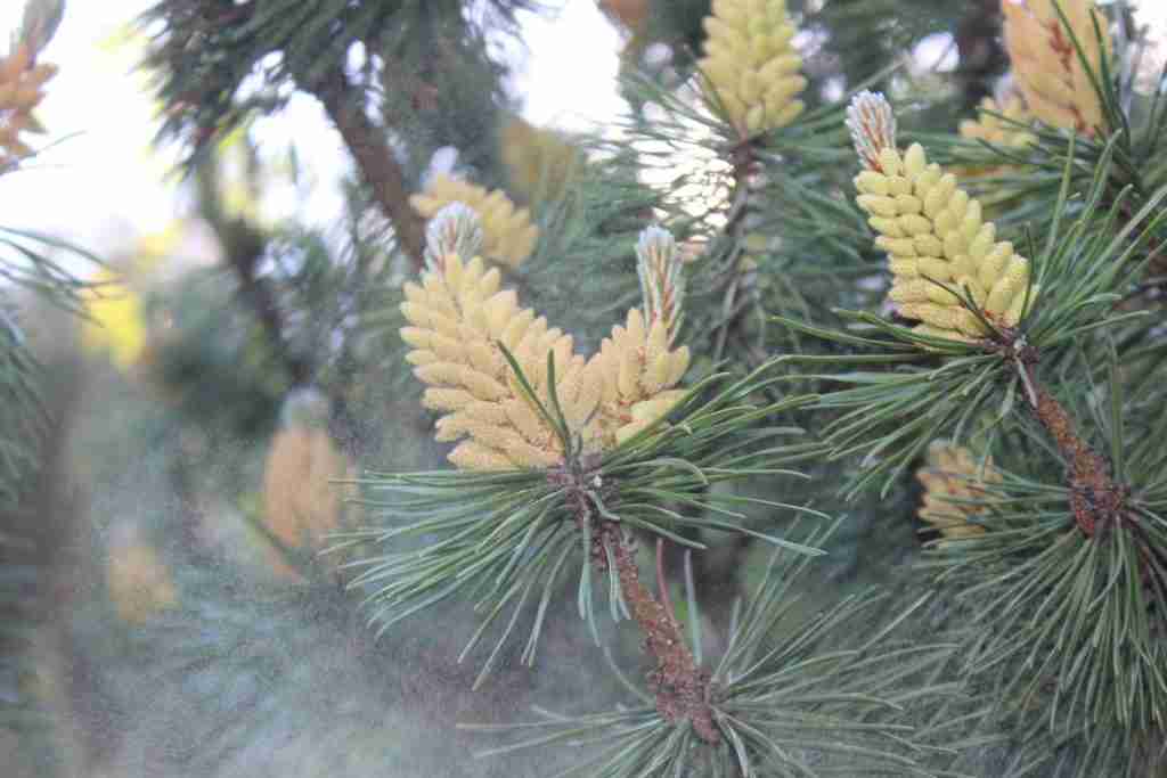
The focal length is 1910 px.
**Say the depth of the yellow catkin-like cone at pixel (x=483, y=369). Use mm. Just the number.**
325

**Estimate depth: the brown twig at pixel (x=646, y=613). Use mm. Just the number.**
344

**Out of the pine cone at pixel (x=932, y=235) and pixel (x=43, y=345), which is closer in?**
pine cone at pixel (x=932, y=235)

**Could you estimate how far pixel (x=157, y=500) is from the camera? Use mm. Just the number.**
408

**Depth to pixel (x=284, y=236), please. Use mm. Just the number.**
450

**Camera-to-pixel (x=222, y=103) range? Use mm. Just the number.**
458

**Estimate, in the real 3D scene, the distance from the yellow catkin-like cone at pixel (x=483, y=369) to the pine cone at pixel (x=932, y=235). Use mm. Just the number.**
83

